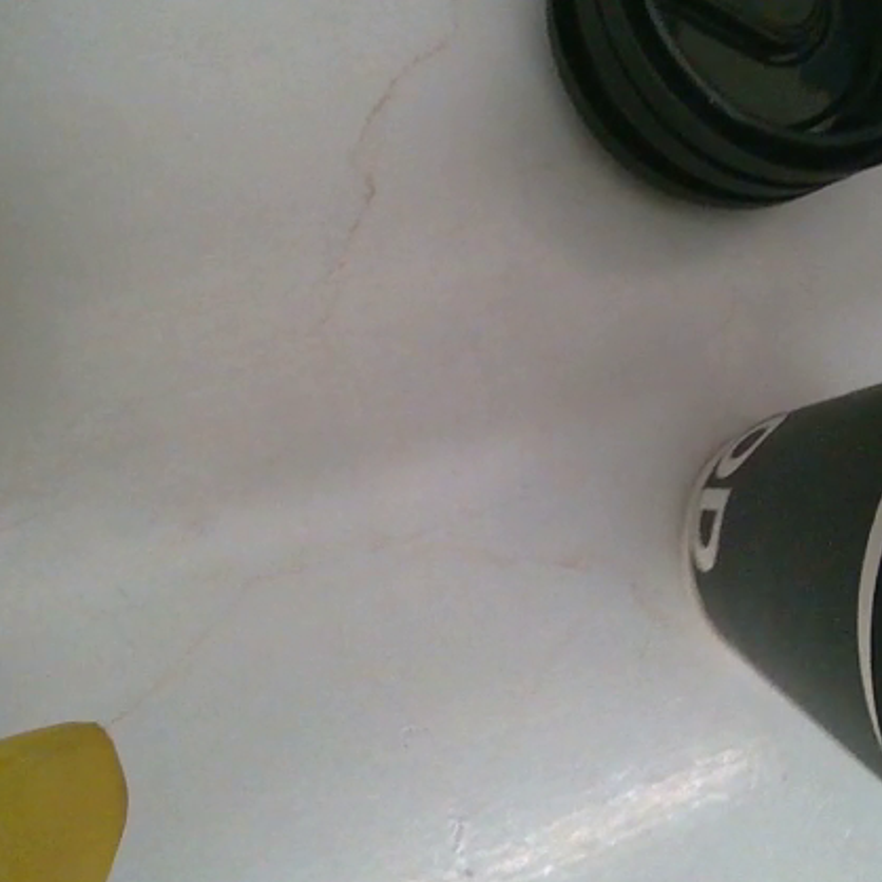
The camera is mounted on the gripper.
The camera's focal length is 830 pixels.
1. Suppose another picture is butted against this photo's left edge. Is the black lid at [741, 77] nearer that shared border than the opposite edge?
no
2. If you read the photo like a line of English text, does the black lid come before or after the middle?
after
